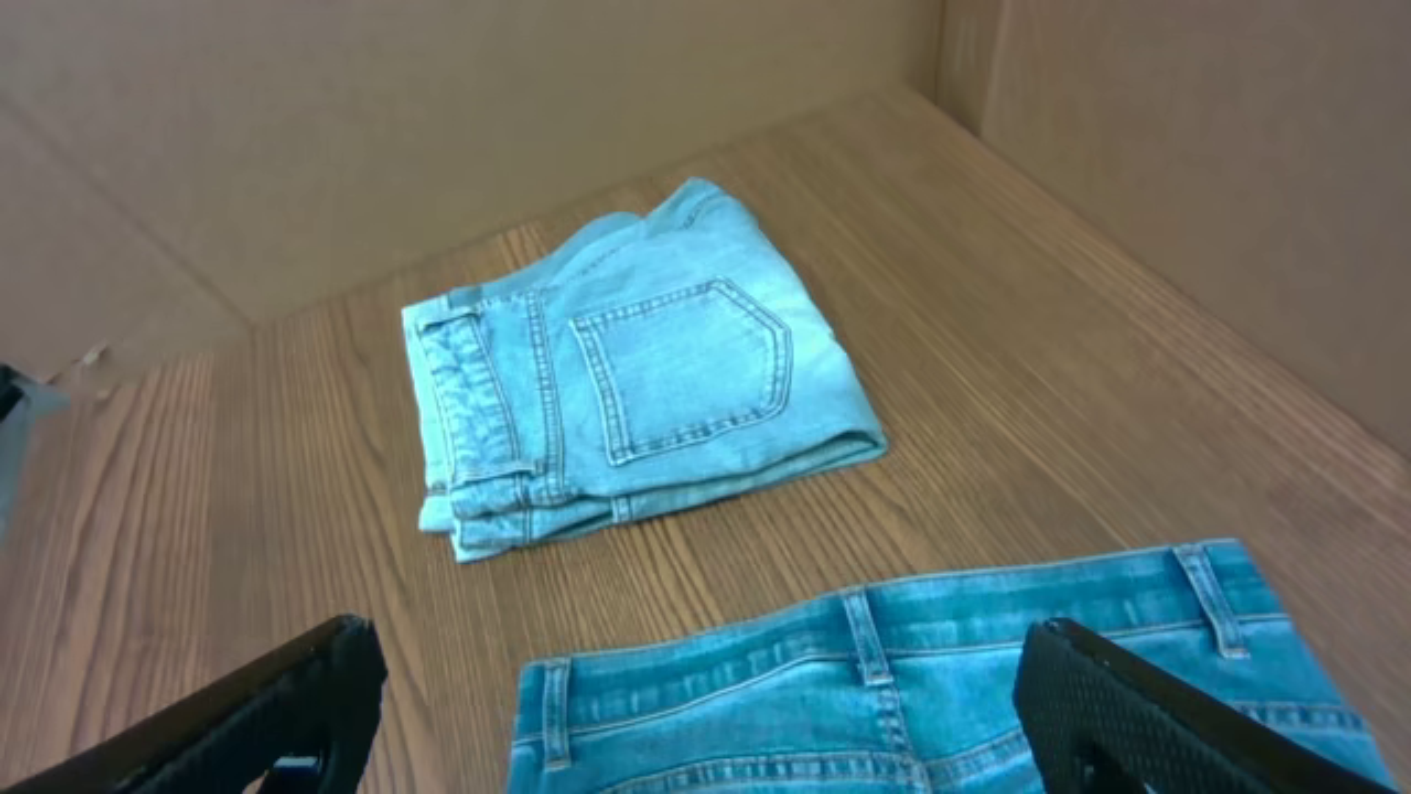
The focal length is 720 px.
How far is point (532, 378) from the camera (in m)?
0.473
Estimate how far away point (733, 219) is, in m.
0.508
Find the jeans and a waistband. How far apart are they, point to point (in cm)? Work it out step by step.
Jeans: pixel (633, 382), depth: about 46.6 cm
Waistband: pixel (1173, 585), depth: about 34.0 cm
Offset across the image: about 28.8 cm
Depth offset = 46.6 - 34.0 = 12.6 cm
Total distance = sqrt(offset across the image^2 + depth offset^2) = sqrt(28.8^2 + 12.6^2) = 31.4 cm
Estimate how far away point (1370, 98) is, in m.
0.335
